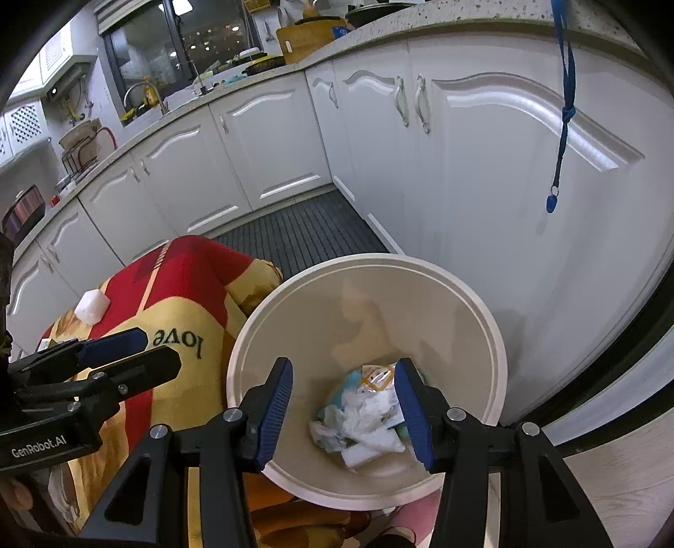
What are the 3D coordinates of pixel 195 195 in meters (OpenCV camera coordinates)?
(-0.748, -0.542, 1.127)

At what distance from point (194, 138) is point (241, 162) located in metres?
0.285

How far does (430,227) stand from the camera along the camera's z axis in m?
0.522

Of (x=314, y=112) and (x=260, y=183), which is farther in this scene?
(x=260, y=183)

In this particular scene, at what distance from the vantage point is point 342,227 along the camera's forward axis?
112.0 cm

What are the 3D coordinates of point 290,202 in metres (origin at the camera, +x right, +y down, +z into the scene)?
(-0.267, -0.537, 1.348)

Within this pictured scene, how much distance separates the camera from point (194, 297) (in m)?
0.244

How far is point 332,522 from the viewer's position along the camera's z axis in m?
0.281

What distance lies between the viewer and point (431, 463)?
63 mm

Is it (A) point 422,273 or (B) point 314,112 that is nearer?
(A) point 422,273

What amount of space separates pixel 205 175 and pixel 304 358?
3.862 ft

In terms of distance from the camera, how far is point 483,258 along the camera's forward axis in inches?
14.83

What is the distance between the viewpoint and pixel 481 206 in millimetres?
327

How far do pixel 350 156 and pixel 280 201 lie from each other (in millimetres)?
602

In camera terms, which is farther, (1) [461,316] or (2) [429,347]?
(2) [429,347]

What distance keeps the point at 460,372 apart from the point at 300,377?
0.222m

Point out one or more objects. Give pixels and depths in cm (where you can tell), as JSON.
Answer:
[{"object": "white foam block", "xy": [93, 305]}, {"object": "hanging blue lanyard", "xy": [568, 88]}, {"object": "round cream trash bin", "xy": [496, 337], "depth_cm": 20.3}]

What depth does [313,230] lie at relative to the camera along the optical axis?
115.6 cm
